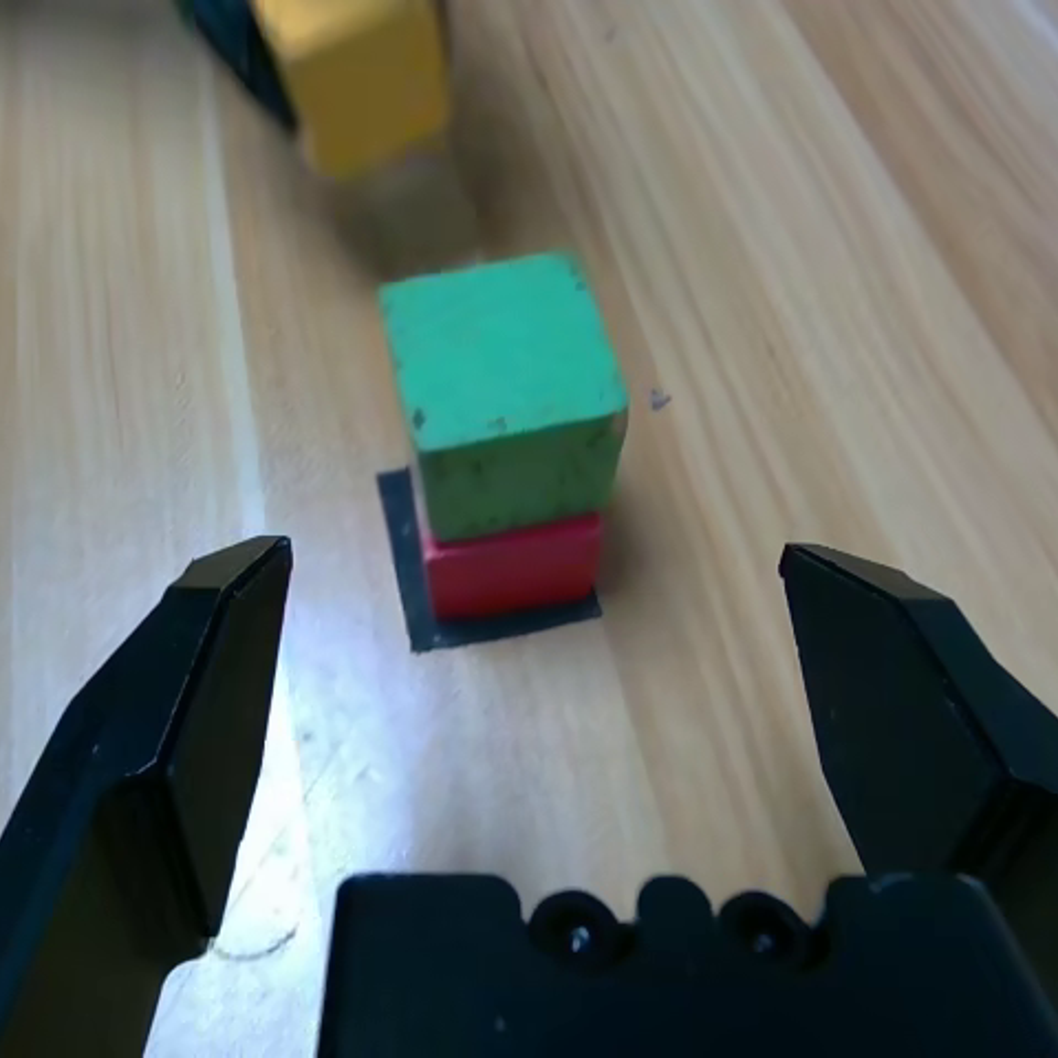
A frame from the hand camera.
Question: Pushing the yellow block seen at (360, 65) away from the red block seen at (532, 567): left or right, camera view?
Answer: left

Question: Which word wrongly describes where the yellow block seen at (360, 65) is relative to the red block seen at (532, 567), left or right?
Answer: right

